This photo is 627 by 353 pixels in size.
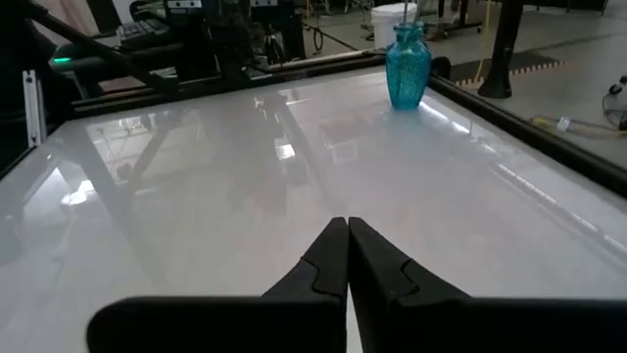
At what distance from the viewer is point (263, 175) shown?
1.301 feet

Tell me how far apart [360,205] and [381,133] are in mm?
161

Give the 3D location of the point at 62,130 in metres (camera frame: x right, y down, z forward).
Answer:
(-0.468, -0.088, 0.577)

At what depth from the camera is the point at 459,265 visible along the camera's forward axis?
0.260m

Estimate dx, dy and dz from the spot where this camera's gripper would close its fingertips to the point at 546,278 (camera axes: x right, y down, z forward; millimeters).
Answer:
(165, 58, 133)

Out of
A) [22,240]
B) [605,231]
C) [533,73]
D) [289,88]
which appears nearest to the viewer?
[605,231]

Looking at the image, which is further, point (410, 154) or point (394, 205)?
point (410, 154)

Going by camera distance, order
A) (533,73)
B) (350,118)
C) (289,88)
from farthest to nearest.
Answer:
(533,73)
(289,88)
(350,118)

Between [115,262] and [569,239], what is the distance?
41.0 cm

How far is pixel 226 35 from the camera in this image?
644mm

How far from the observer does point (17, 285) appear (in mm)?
285

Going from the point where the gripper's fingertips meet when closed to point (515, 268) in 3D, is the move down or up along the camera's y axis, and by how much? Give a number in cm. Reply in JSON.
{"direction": "down", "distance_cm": 5.2}

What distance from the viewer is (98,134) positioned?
54.5cm

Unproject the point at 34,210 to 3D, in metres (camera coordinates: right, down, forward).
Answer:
(-0.339, 0.037, 0.378)

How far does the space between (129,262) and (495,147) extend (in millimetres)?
430

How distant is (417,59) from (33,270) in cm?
53.3

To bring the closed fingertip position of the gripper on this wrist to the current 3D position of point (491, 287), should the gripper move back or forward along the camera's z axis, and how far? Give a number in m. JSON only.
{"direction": "forward", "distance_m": 0.131}

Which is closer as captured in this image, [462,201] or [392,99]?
[462,201]

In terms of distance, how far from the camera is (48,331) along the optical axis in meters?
0.244

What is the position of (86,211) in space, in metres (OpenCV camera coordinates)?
(-0.269, 0.037, 0.367)

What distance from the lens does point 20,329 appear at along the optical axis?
9.75 inches

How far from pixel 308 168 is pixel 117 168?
273mm

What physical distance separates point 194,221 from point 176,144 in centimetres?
19.9

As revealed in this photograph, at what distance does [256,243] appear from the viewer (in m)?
0.302

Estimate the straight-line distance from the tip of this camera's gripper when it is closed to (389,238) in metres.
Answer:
0.194

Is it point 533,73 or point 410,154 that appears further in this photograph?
point 533,73

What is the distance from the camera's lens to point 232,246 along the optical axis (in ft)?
0.987
